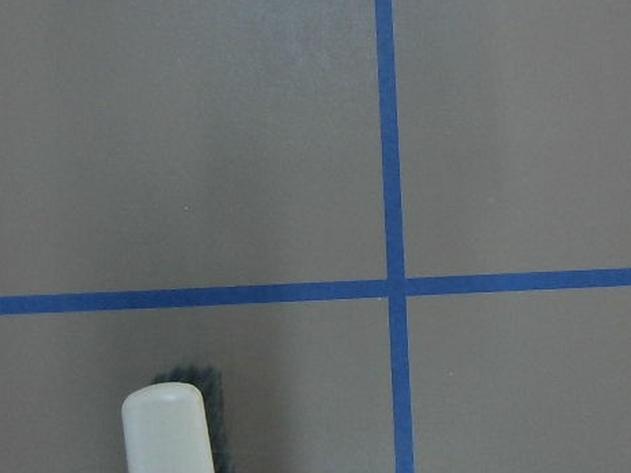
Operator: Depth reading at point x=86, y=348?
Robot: 35.3 cm or so.
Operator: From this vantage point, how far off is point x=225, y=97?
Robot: It's roughly 35.5 cm from the lens.
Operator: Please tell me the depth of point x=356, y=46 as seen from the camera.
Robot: Point x=356, y=46 sits about 35.2 cm away.
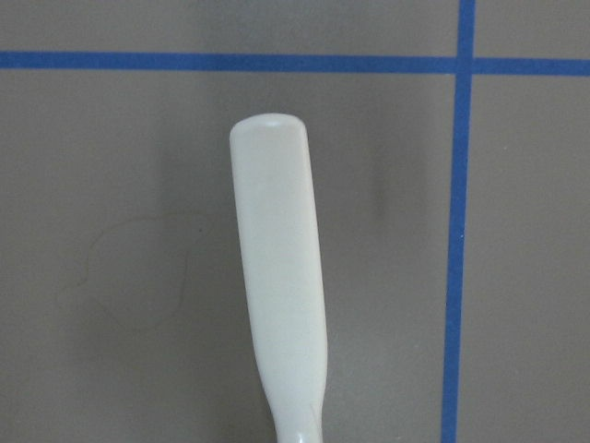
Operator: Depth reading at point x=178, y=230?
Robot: 26.1 cm or so.
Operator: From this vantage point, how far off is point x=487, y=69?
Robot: It's roughly 25.6 cm from the lens.
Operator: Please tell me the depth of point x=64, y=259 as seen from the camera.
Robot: Point x=64, y=259 sits about 26.1 cm away.
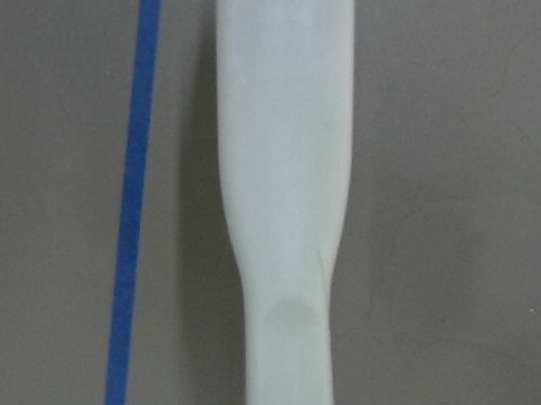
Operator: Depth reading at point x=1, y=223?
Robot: 24.2 cm or so.
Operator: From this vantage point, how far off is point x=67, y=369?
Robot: It's roughly 24.4 cm from the lens.
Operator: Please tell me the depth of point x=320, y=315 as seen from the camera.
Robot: Point x=320, y=315 sits about 14.7 cm away.
